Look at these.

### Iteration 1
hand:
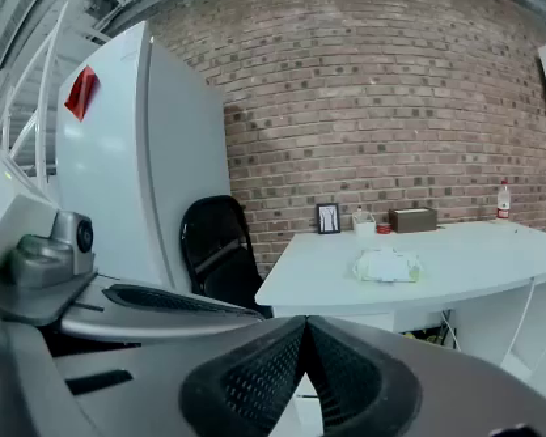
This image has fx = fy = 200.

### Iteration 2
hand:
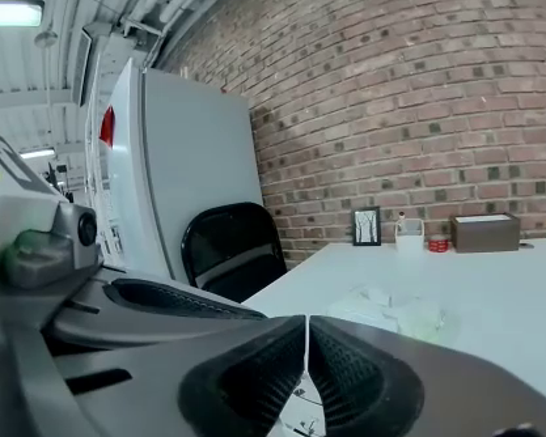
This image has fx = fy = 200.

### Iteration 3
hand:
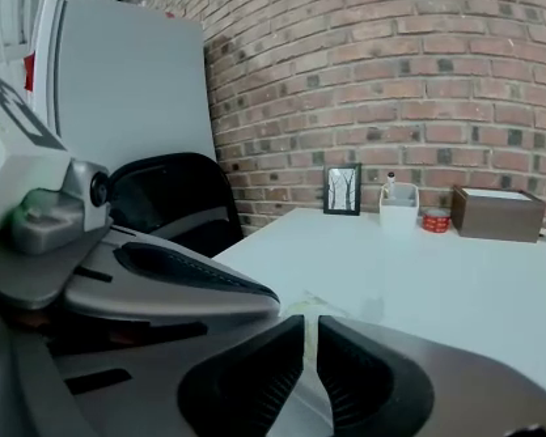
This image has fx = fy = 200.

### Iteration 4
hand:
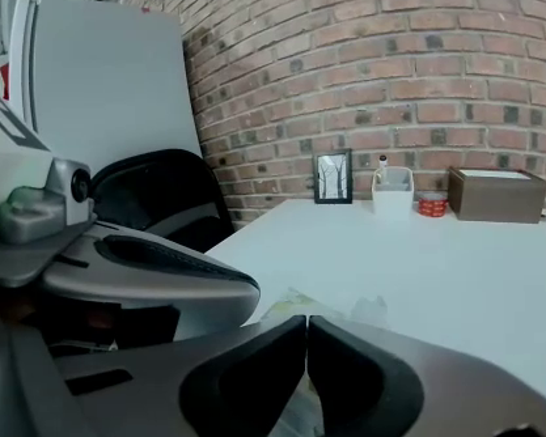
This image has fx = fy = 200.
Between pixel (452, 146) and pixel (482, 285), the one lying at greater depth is pixel (452, 146).
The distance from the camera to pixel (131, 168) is four hundred seventy millimetres.
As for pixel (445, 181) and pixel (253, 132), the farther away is pixel (253, 132).
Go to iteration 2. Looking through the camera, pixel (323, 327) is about ninety millimetres away.
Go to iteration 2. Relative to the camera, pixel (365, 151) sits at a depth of six hundred fifty-nine millimetres.
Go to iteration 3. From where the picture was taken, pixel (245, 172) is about seven hundred seventy-four millimetres away.
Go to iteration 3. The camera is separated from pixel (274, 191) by seven hundred twenty-six millimetres.
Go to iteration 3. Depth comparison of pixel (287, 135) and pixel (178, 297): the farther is pixel (287, 135).
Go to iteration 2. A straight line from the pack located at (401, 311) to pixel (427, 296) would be one hundred seventy-seven millimetres long.
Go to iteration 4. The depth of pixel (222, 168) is seven hundred seventy-eight millimetres.
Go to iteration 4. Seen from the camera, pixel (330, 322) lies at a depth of ninety-three millimetres.
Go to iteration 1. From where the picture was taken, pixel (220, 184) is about eight hundred seventy-eight millimetres away.
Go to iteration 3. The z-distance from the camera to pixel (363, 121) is four hundred sixty-six millimetres.
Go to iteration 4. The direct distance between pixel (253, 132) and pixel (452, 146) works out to five hundred eighty-two millimetres.
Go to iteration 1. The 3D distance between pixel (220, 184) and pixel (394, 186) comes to eight hundred sixteen millimetres.
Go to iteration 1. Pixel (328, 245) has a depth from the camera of seven hundred fifty-nine millimetres.
